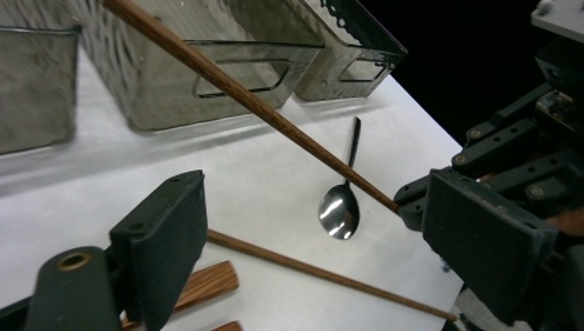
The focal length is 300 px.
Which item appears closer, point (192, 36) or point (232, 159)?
point (232, 159)

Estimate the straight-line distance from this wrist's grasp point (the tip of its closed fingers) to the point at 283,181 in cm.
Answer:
13.1

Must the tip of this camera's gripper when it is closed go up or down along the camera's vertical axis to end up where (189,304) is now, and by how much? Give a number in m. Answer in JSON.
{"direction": "down", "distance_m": 0.063}

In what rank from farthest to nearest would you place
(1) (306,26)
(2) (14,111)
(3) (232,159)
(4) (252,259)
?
(1) (306,26) → (3) (232,159) → (4) (252,259) → (2) (14,111)

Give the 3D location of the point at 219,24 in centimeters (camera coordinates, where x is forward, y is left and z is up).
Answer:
(33.7, 8.0, 16.0)

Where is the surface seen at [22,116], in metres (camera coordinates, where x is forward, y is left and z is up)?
(0.141, 0.128, 0.023)

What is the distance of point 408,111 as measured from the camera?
1.521 ft

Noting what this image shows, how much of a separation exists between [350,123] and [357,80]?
0.166ft

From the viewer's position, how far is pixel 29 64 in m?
0.12

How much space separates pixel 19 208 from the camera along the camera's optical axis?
0.14m

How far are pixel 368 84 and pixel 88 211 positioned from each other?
330mm

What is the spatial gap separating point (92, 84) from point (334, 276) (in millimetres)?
215

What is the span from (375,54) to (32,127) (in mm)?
299

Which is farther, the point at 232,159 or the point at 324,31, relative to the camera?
the point at 324,31

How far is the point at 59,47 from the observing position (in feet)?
0.41

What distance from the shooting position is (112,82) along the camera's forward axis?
0.655 ft

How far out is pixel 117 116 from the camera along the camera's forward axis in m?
0.20

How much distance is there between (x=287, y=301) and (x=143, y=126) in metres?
0.15

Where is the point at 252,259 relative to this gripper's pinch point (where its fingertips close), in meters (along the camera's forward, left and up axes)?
(0.076, 0.034, -0.053)

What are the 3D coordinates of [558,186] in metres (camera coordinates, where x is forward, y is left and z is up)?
(0.142, -0.129, -0.011)

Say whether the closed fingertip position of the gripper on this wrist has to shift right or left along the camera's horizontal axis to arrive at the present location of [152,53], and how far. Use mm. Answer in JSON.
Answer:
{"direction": "left", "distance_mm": 84}

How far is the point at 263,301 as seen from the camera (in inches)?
6.90

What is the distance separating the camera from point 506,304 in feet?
0.22

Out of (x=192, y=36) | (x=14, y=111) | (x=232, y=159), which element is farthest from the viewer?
(x=192, y=36)

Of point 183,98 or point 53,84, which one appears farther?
point 183,98

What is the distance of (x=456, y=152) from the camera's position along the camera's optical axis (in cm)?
45.4

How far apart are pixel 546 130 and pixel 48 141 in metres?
0.28
